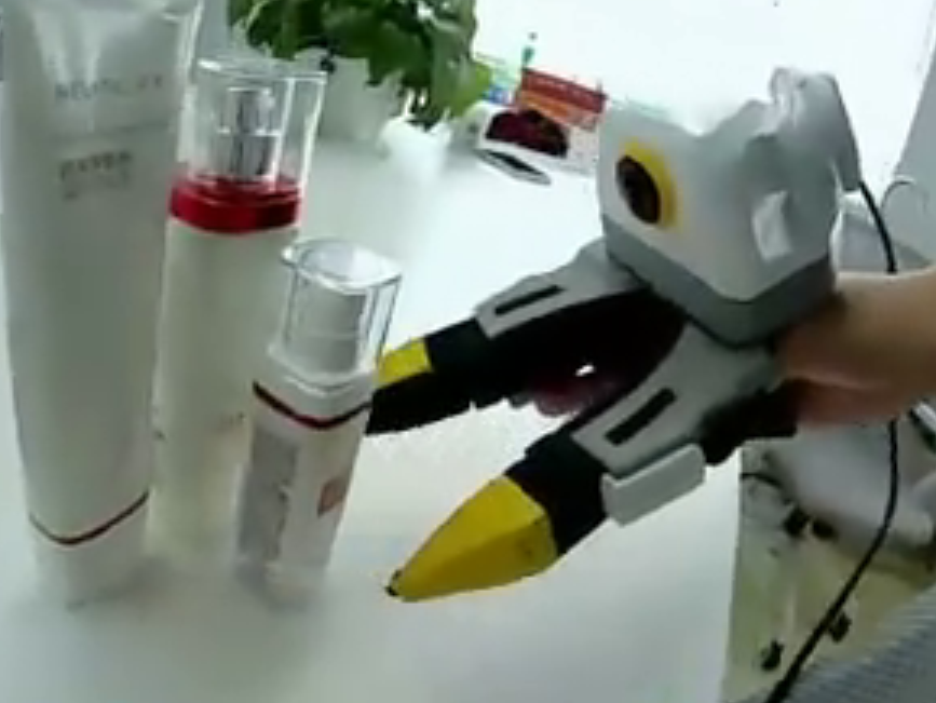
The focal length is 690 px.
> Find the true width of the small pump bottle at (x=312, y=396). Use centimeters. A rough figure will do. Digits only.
3
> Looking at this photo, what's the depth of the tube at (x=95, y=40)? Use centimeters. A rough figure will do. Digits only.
12
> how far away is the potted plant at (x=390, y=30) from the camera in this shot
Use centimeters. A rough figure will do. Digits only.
80
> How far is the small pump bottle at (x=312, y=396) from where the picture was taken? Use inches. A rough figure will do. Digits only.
7
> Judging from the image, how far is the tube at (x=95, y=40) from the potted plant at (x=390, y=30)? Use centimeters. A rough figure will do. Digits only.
81
